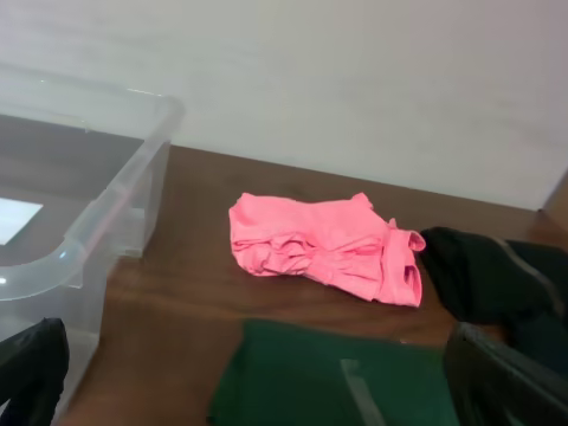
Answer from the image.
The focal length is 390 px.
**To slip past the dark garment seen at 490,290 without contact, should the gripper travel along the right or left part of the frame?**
left

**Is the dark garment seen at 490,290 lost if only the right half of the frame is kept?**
no

